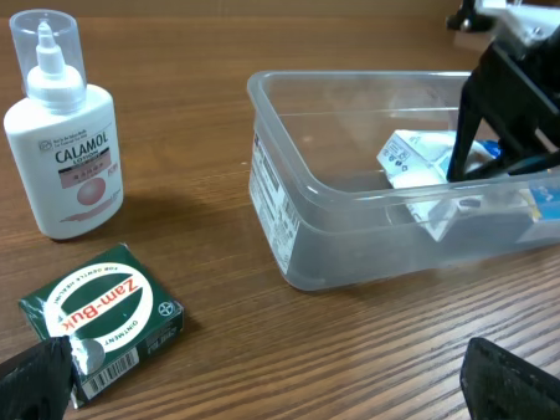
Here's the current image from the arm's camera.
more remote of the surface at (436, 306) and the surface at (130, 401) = surface at (436, 306)
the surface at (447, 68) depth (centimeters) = 61.1
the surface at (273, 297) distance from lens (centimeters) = 26.6
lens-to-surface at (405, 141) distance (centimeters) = 32.2
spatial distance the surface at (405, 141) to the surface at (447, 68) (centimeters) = 36.3
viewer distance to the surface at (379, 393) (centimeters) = 23.3
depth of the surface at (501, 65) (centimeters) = 23.4
